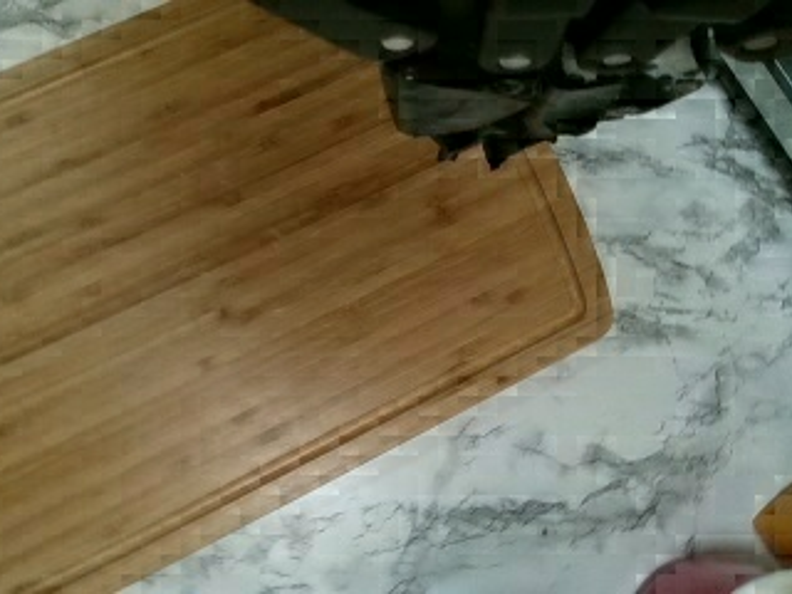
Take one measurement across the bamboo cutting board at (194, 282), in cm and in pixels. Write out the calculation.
Physical size ≈ 29.2 cm
Edge pixels: (90, 39), (287, 498)
Apparent size = √((287 − 90)² + (498 − 39)²) = 499 px
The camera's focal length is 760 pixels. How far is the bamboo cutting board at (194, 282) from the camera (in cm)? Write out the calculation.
Distance = focal length × physical size ÷ apparent size = 760 × 29.2 ÷ 499 = 44.5 cm
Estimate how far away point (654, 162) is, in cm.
48.9
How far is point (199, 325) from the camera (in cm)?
42.9
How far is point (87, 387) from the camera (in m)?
0.419
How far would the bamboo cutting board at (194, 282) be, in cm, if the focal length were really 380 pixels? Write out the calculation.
Distance = focal length × physical size ÷ apparent size = 380 × 29.2 ÷ 499 = 22.2 cm
